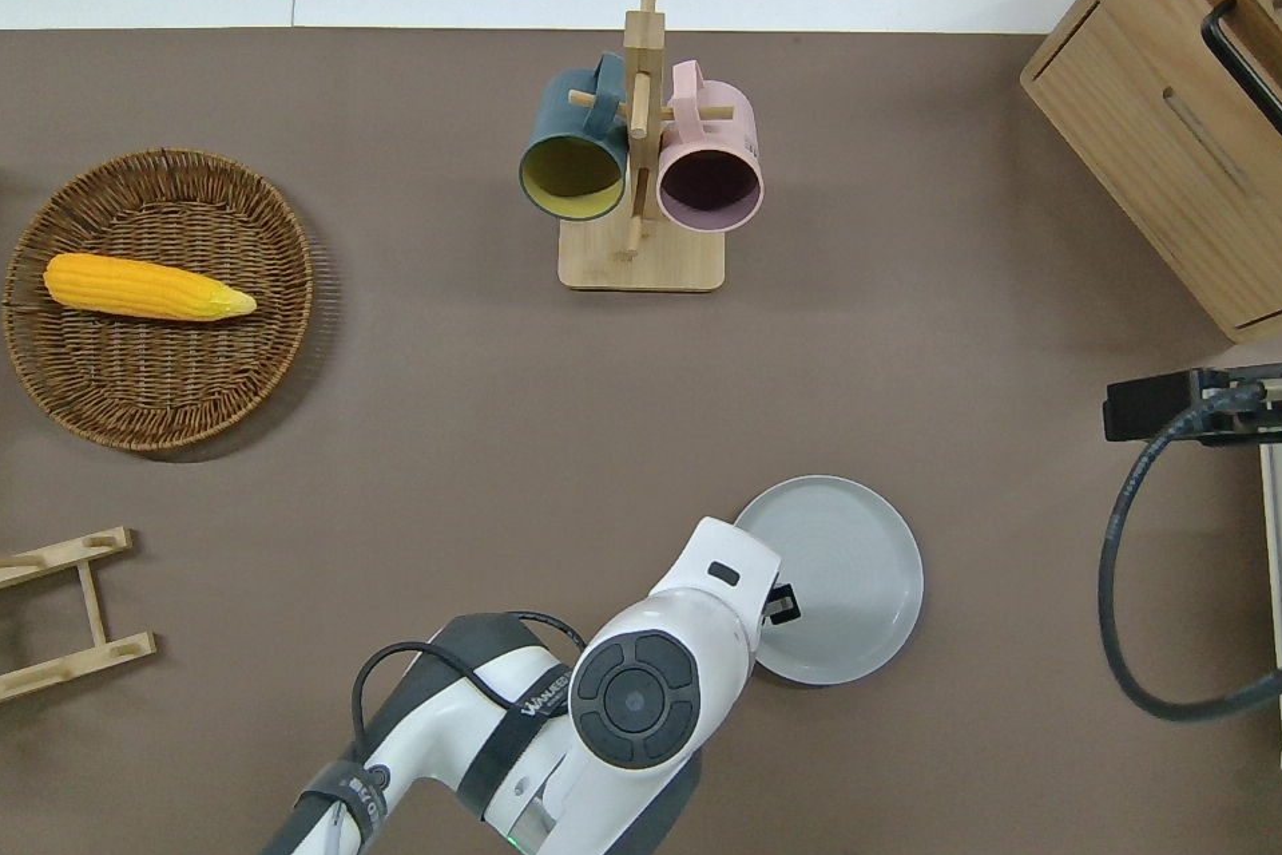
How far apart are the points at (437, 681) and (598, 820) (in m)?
0.119
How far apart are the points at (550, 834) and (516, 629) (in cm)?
11.8
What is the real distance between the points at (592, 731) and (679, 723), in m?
0.046
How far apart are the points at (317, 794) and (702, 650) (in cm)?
20.8
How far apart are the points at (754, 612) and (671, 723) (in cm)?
15.3
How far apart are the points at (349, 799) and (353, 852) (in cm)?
2.5
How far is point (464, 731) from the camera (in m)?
0.529
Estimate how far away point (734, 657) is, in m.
0.549
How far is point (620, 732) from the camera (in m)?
0.482
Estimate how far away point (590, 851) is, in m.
0.511
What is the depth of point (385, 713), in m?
0.513
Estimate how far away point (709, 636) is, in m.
0.527
